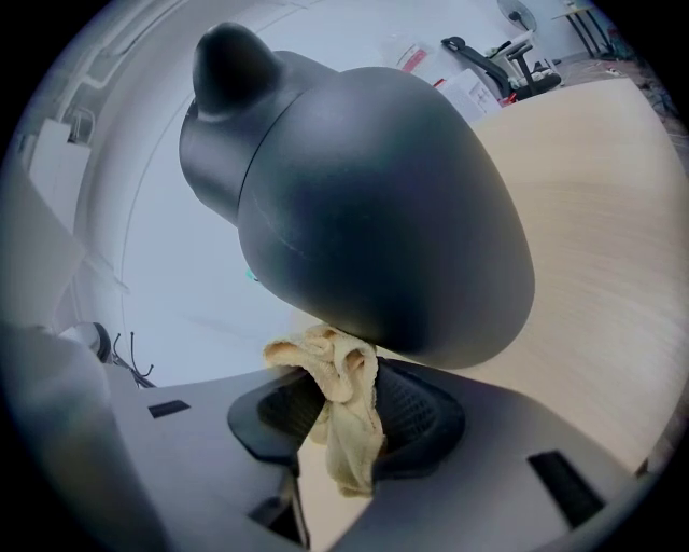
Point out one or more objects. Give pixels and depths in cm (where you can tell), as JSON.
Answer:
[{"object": "kettle", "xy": [365, 205], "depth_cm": 6.8}, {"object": "crumpled yellow cloth", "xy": [336, 389]}]

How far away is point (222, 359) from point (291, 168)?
63.48 inches

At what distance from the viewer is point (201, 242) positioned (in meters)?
0.825

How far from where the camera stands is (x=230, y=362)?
1.118 m

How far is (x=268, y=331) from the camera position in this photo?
3.567ft

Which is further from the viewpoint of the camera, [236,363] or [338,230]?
[236,363]

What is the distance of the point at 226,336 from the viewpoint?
3.433 ft

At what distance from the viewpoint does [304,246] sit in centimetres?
7.9

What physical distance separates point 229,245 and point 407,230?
3.584 feet

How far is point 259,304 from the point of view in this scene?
101.1 cm

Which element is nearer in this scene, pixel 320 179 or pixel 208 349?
pixel 320 179

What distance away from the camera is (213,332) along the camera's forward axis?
3.344ft

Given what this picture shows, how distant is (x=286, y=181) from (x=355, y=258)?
0.169ft

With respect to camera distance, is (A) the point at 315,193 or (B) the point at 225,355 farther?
(B) the point at 225,355

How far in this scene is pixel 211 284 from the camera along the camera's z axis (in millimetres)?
915

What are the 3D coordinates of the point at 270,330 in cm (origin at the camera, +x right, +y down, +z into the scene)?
(-53.4, 37.6, 108.3)

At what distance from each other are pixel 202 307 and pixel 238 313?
0.947ft

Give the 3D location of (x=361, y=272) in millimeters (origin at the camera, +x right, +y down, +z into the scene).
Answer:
(7, -2, 77)
